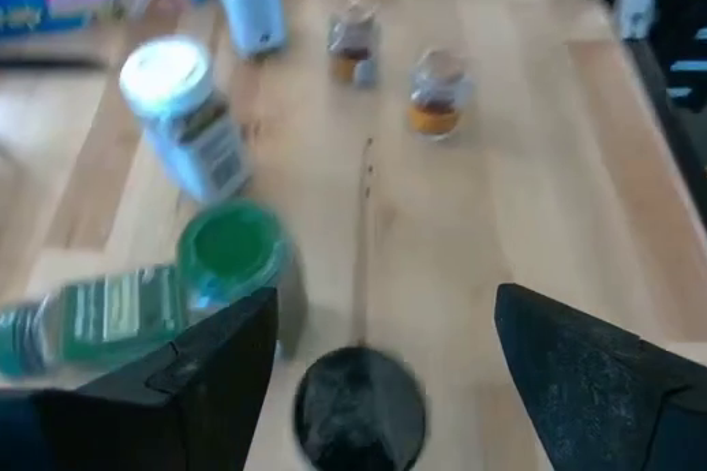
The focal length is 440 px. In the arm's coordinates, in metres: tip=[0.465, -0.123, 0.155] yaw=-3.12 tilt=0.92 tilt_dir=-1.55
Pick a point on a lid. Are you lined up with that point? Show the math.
Lid: pixel (359, 410)
Going straight down, the gripper lands at: (372, 358)
Offset right in the picture ≈ -0.004 m
Offset up in the picture ≈ -0.016 m
Picture right, in the arm's axes = (cos(yaw), sin(yaw)) = (cos(-3.12), sin(-3.12)) = (-1.000, -0.022)
Picture up, in the arm's axes = (-sin(yaw), cos(yaw)) = (0.022, -1.000)
Move = offset right × picture right + offset up × picture up = -0.004 × (-1.000, -0.022) + (-0.016) × (0.022, -1.000) = (0.004, 0.016) m
Goal = tip + move = (0.465, -0.123) + (0.004, 0.016) = (0.469, -0.107) m
Distance to move = √(0.004² + 0.016²) = 0.016 m
Lined up (within 0.02 m)? 0.016 < 0.02, so yes
